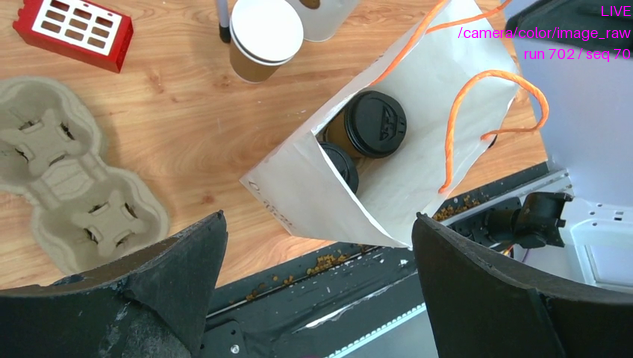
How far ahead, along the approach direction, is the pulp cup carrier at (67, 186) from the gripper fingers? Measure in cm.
11.0 centimetres.
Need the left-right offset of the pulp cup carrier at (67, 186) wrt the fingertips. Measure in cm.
24.7 centimetres left.
